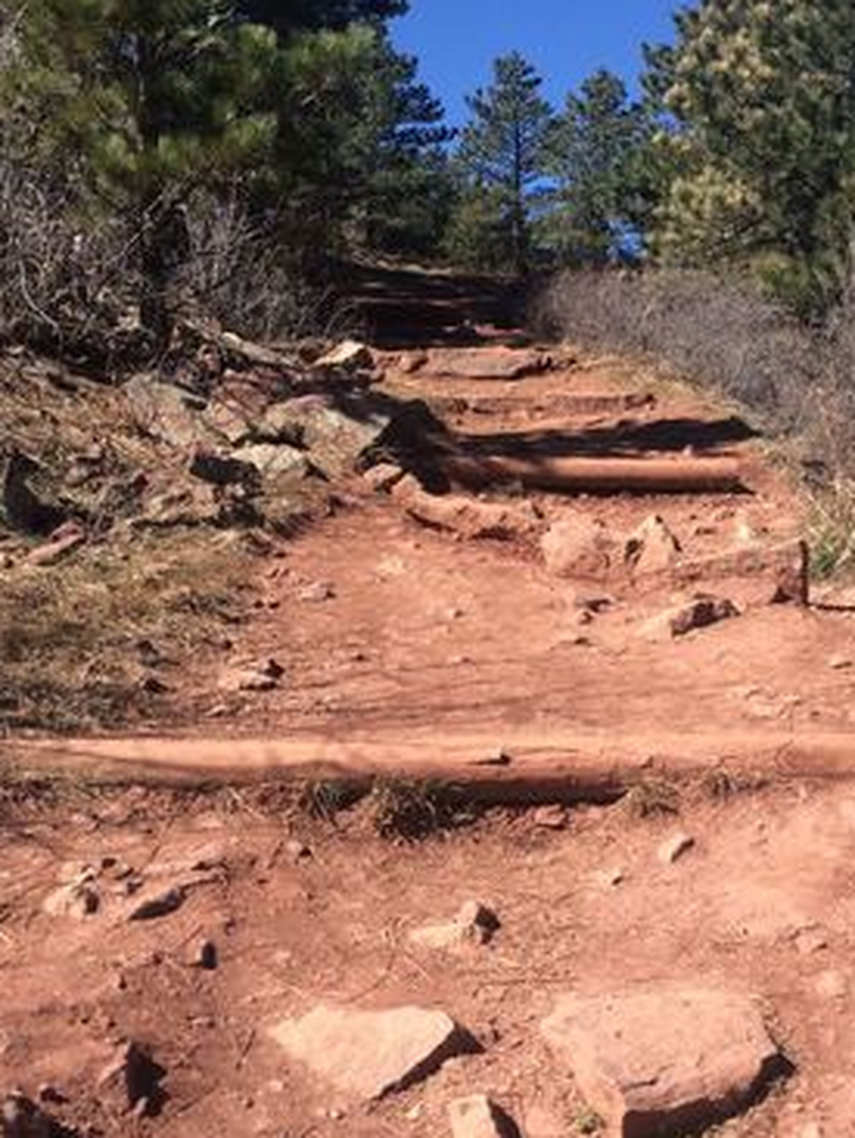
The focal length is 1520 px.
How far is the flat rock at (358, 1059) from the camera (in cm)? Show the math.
Edges: (268, 1035), (472, 1041)
Actual size ≈ 38.2 cm
Apparent size = √((472 - 268)² + (1041 - 1035)²) = 204 px
Depth = focal length × actual size / apparent size = 1520 × 38.2 / 204 = 284.6 cm
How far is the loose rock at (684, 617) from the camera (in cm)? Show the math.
Edges: (643, 634), (730, 600)
Actual size ≈ 33.1 cm
Apparent size = √((730 - 643)² + (634 - 600)²) = 93 px
Depth = focal length × actual size / apparent size = 1520 × 33.1 / 93 = 541.0 cm
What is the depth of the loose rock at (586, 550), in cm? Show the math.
Edges: (538, 545), (623, 545)
Actual size ≈ 36.6 cm
Apparent size = 623 - 538 = 85 px
Depth = focal length × actual size / apparent size = 1520 × 36.6 / 85 = 654.5 cm
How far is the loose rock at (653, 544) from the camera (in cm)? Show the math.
Edges: (653, 513), (653, 575)
Actual size ≈ 26.6 cm
Apparent size = 575 - 513 = 62 px
Depth = focal length × actual size / apparent size = 1520 × 26.6 / 62 = 652.1 cm
